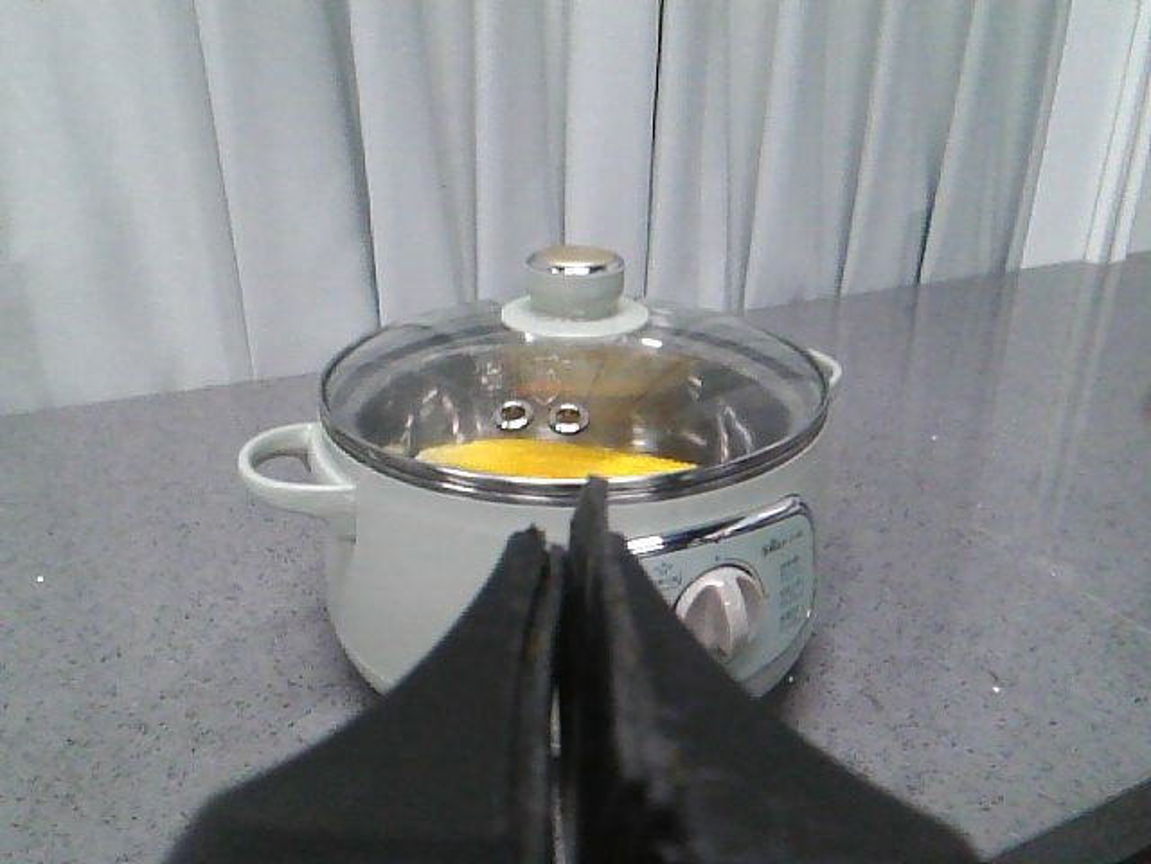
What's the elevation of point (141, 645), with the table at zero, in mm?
0

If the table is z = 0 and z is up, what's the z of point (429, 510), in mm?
124

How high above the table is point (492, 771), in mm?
242

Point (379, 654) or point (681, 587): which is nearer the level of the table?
point (379, 654)

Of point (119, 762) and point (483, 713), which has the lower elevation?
point (119, 762)

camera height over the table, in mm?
290

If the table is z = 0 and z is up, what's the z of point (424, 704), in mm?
238

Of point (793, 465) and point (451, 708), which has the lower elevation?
point (793, 465)

